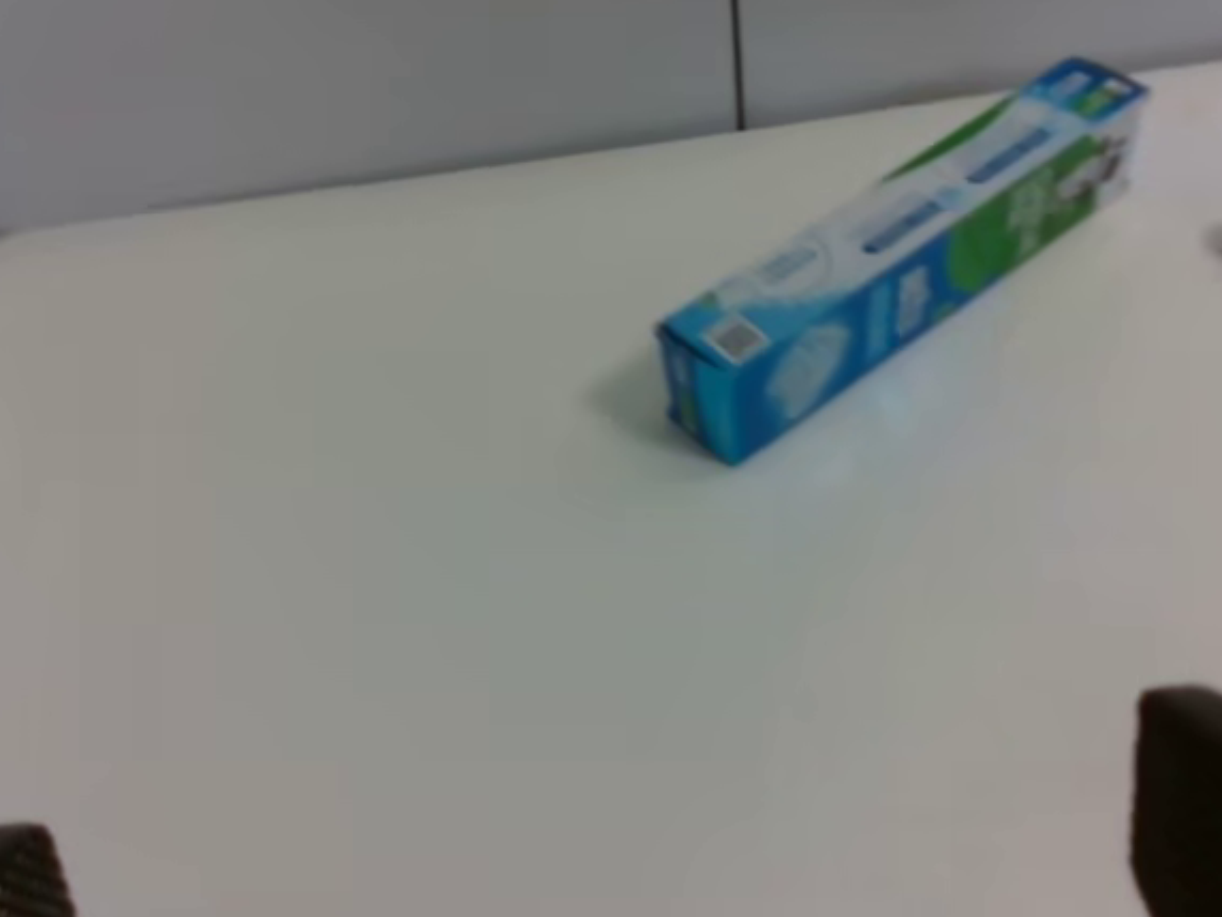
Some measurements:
What's the camera's distance to the blue-green toothpaste box @ [904, 251]? Report lengths in metres. Digits only.
Answer:
0.510
Estimate the blue-green toothpaste box @ [904, 251]'s real width, not how big it looks in the image. Report lengths in metres. Digits only.
Answer:
0.065
What does the blue-green toothpaste box @ [904, 251] measure lengthwise? Report lengths in metres. Digits only.
Answer:
0.247
